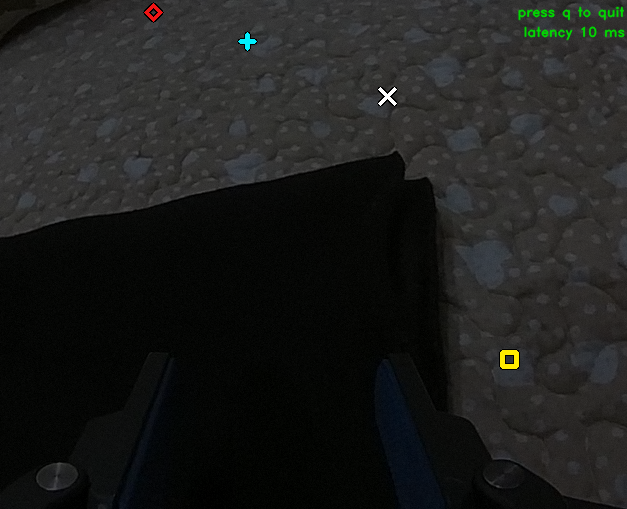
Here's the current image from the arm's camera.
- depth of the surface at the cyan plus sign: 29.1 cm
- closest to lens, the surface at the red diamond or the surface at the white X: the surface at the white X
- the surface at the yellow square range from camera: 14.8 cm
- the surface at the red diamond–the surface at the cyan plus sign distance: 12.1 cm
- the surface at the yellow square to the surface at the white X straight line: 12.4 cm
